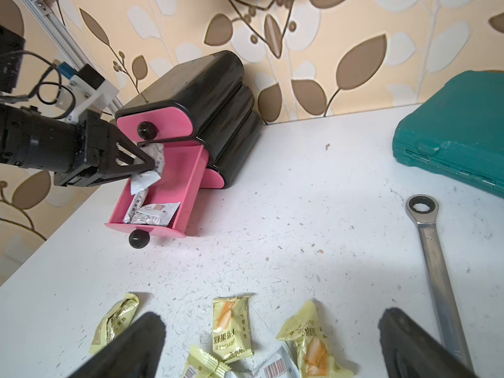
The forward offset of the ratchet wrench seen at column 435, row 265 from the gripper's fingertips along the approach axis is 13.2 centimetres.
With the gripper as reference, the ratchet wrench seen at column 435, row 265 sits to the right.
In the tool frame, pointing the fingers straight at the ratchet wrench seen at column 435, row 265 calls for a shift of 18.6 centimetres to the right and 8.8 centimetres down.
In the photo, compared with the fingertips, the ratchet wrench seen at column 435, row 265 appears higher.
